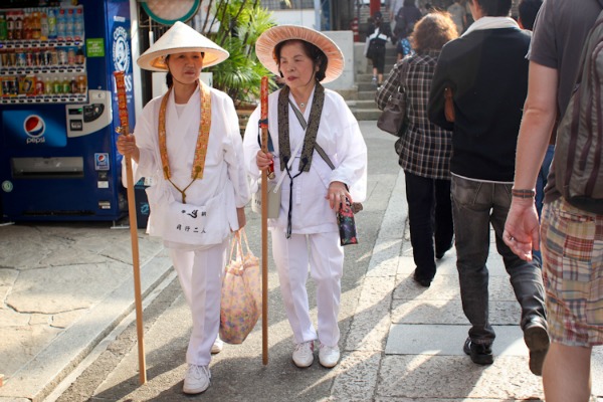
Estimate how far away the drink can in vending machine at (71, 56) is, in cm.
712.1
